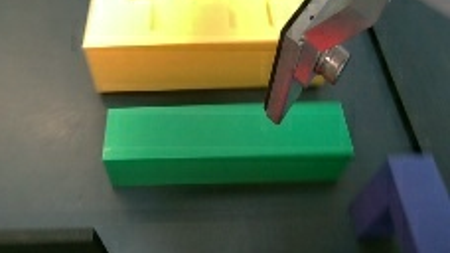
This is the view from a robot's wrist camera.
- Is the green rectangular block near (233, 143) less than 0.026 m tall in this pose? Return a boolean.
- false
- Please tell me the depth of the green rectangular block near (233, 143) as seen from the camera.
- 0.246 m
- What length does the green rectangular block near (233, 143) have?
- 0.196 m
